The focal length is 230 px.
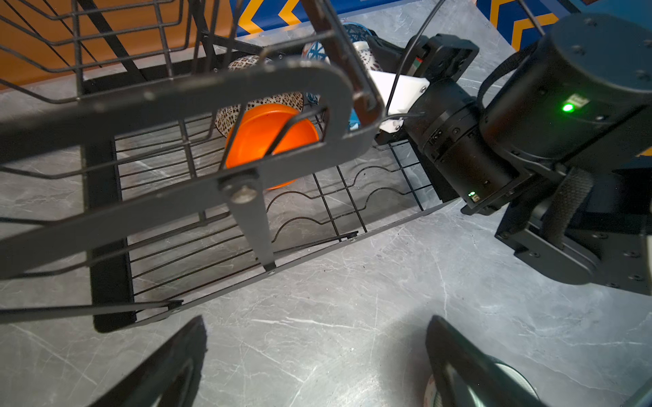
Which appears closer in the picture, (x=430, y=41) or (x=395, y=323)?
(x=430, y=41)

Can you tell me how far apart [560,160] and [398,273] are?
207 millimetres

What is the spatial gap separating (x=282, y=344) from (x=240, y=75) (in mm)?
292

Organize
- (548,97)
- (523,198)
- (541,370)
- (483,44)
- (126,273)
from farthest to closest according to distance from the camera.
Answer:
(483,44), (541,370), (126,273), (523,198), (548,97)

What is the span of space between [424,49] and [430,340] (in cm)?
19.5

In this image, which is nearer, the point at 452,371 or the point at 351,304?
the point at 452,371

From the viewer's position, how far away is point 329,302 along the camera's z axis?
0.290m

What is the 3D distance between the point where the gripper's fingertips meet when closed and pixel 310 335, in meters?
0.210

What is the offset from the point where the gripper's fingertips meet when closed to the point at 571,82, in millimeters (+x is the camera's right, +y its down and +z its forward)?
(127, -105, 19)

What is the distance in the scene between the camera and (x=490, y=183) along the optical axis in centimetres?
17.8

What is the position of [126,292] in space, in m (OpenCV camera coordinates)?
(-0.206, 0.095, 0.247)

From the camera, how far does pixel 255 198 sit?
76 millimetres

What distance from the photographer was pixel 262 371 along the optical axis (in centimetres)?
25.9

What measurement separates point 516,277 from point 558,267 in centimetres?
20.5

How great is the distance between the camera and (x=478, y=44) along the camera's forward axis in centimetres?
48.7

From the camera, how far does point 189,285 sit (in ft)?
0.914

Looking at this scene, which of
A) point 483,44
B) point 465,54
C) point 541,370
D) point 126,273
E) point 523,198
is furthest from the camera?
point 483,44

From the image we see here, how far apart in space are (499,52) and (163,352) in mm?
690

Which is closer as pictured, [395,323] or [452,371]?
[452,371]

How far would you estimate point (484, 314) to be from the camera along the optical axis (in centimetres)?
30.6

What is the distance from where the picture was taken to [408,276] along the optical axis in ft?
1.021

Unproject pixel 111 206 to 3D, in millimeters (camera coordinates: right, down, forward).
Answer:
(-55, 2, 60)

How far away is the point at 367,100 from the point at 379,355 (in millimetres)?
295

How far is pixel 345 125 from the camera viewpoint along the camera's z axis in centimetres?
6.7

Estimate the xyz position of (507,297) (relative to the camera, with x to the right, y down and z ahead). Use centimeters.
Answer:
(26.4, 12.8, 31.6)

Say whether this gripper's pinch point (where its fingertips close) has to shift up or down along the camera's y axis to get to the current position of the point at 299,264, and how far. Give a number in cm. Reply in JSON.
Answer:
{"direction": "down", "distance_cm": 3.0}

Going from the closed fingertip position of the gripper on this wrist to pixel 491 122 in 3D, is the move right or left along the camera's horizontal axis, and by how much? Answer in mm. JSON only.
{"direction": "right", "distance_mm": 122}
